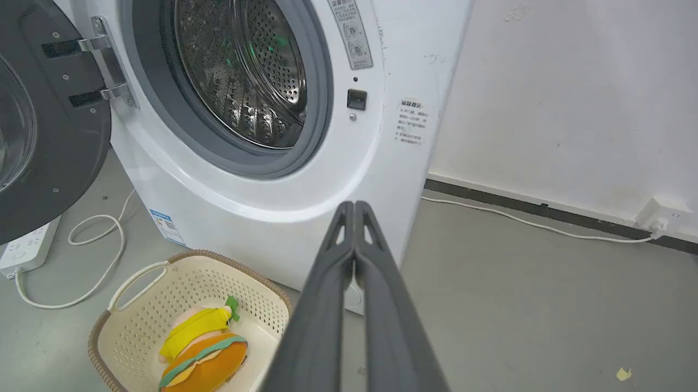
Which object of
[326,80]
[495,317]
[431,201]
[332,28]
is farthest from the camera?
[431,201]

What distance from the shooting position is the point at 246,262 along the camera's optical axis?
0.611 metres

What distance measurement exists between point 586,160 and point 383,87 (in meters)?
0.752

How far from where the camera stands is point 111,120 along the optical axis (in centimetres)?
44.7

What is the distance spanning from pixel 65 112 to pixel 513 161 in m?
1.007

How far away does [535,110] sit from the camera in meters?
0.690

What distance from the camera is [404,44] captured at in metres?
0.242

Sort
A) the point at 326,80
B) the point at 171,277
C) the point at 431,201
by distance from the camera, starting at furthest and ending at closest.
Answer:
the point at 431,201 → the point at 171,277 → the point at 326,80

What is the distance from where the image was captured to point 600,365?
1.712 ft

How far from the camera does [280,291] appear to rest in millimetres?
461

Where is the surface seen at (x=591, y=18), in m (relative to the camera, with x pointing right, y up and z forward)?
(0.533, 0.378, 0.547)

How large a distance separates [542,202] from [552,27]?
0.487 meters

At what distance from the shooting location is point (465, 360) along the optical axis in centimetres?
53.3

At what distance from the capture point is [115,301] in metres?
0.443

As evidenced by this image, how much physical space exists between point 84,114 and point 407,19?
0.496 meters

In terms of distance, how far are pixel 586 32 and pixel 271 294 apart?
868 millimetres

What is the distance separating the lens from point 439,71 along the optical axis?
9.64 inches

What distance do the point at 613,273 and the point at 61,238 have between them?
1554 mm

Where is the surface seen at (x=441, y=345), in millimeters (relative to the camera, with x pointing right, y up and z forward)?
(199, -324, 552)

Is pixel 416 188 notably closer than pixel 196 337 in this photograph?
Yes

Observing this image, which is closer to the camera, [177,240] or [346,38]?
[346,38]

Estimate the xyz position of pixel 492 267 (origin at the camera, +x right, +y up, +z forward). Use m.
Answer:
(0.391, -0.201, 0.708)

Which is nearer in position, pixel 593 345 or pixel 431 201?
pixel 593 345
